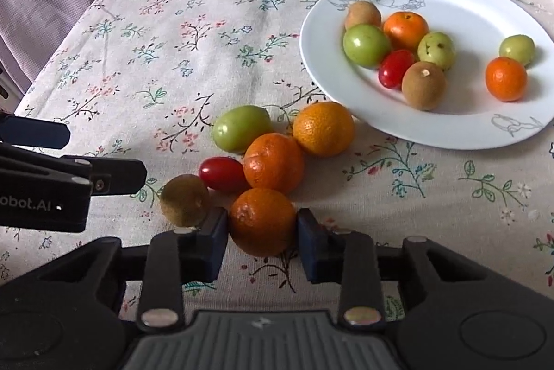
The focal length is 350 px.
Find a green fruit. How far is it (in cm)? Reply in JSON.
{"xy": [238, 127], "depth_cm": 19.5}
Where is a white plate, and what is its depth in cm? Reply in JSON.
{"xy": [477, 16], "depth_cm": 23.6}
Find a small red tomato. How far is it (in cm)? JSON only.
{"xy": [395, 65], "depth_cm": 20.0}
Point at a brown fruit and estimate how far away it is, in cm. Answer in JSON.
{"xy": [423, 83], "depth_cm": 17.7}
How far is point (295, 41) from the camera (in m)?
0.268
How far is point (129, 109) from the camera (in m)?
0.262
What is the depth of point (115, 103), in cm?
27.2
